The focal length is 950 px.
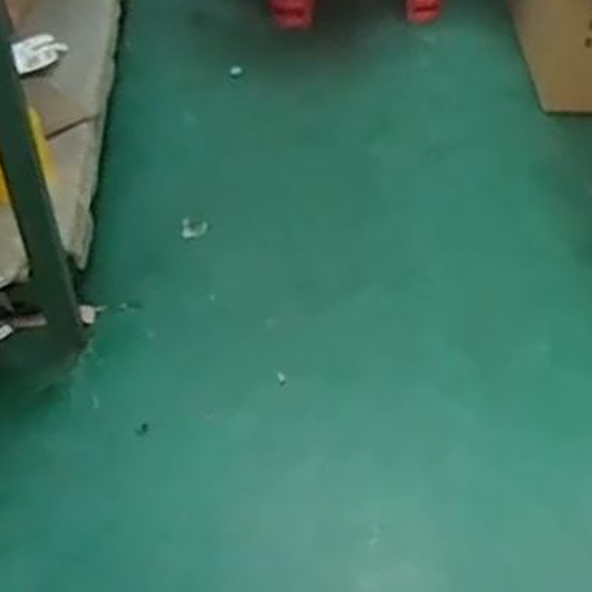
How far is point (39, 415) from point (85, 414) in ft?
0.194

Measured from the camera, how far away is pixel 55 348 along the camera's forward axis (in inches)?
54.38

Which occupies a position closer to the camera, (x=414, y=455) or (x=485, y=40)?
(x=414, y=455)

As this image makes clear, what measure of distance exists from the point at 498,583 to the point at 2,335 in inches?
30.46

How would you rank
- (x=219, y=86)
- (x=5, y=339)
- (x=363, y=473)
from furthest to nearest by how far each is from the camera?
(x=219, y=86) → (x=5, y=339) → (x=363, y=473)

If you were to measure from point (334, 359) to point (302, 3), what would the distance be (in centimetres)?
91.6

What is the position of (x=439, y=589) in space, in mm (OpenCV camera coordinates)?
(168, 345, 1079)

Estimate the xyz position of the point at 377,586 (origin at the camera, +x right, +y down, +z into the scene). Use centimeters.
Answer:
(9.4, 33.9, 107.9)

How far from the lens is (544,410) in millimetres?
1312

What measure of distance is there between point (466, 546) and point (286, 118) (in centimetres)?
99.0

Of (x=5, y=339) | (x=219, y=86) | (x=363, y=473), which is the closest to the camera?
(x=363, y=473)

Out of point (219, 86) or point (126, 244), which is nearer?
point (126, 244)

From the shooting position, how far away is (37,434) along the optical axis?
50.22 inches

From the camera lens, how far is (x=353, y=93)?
1924 mm

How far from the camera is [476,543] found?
1141 mm

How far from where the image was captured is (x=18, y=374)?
1347 mm

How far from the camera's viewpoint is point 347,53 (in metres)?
2.050

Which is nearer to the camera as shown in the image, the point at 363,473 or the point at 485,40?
the point at 363,473

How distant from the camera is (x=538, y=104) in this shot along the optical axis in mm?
1855

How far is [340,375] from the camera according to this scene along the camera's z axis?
135.6 cm

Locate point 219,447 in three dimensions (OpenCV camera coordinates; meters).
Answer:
(-0.099, 0.200, 1.251)

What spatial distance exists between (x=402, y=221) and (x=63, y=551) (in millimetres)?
797

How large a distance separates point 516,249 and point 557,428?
37.6 centimetres
